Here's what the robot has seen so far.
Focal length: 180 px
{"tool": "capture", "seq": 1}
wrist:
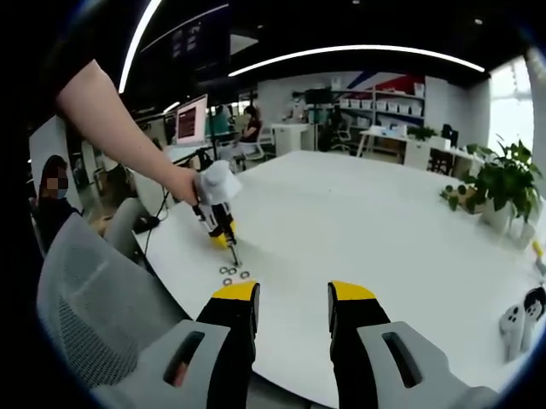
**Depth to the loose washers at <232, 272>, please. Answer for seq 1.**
It's 0.34 m away.

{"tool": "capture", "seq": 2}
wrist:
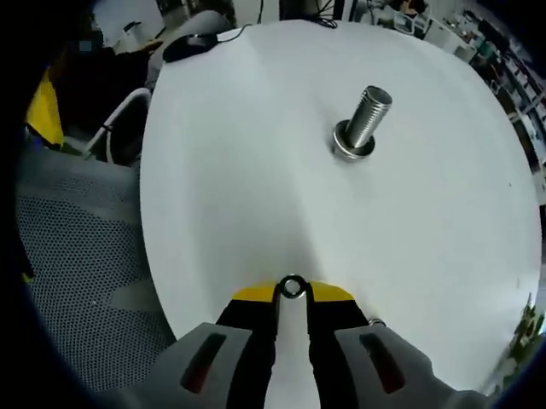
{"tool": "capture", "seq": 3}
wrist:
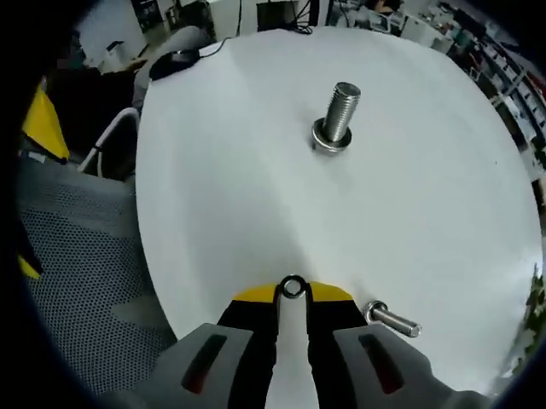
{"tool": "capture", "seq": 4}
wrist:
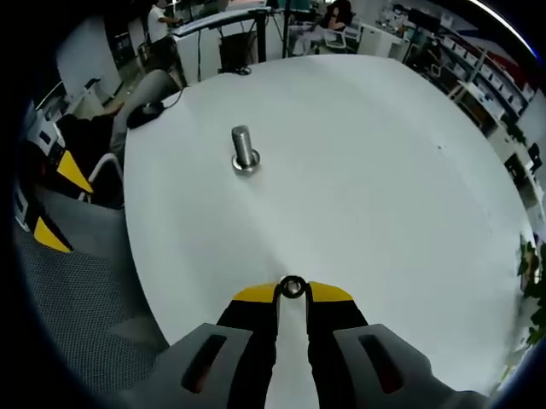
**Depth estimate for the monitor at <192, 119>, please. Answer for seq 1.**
I'd estimate 0.75 m.

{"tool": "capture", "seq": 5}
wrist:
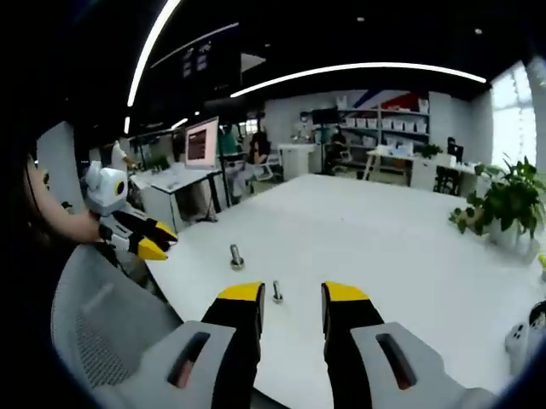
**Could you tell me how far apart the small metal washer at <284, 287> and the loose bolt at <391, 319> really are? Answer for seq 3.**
About 0.08 m apart.

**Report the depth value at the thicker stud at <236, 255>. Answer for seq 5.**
About 0.43 m.

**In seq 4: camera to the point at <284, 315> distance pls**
About 0.16 m from the camera.

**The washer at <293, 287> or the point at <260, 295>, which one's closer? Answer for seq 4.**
The point at <260, 295>, it seems.

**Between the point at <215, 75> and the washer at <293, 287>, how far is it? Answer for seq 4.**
roughly 0.52 m

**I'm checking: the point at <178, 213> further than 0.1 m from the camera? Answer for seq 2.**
Yes.

